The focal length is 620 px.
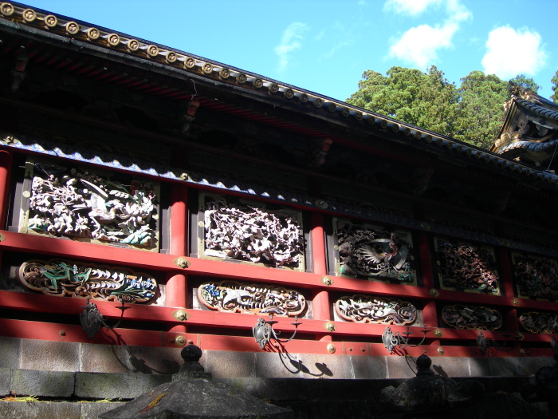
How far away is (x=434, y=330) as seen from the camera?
37.7ft

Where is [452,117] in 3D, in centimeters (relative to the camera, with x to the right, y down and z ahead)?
(849, -449, 3052)

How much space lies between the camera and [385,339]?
10766 mm

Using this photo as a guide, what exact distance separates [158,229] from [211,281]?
113 cm

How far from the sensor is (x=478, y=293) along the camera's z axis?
1269 cm

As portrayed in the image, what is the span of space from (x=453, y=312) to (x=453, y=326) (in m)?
0.29

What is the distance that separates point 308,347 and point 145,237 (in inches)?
124

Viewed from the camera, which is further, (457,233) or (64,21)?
(457,233)

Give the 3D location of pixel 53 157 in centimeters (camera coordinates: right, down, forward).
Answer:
(-320, -73, 884)

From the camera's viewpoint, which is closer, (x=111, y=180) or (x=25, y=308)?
(x=25, y=308)

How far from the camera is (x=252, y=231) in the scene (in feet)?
33.5

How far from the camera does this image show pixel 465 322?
40.1 ft

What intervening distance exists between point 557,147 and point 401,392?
13.6 m

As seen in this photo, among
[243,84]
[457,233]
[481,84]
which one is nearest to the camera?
[243,84]

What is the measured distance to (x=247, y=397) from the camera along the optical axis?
565 cm

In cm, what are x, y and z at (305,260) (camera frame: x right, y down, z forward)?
(46, 87, 1069)

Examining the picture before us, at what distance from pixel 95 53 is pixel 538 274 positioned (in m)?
10.7

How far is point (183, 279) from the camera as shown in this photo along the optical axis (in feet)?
30.0

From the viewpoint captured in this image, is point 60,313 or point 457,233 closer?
point 60,313

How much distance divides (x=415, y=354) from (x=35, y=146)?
282 inches

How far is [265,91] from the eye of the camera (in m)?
9.43

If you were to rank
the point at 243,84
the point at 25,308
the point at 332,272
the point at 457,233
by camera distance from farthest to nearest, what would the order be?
the point at 457,233
the point at 332,272
the point at 243,84
the point at 25,308

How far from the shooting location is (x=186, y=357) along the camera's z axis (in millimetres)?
6254
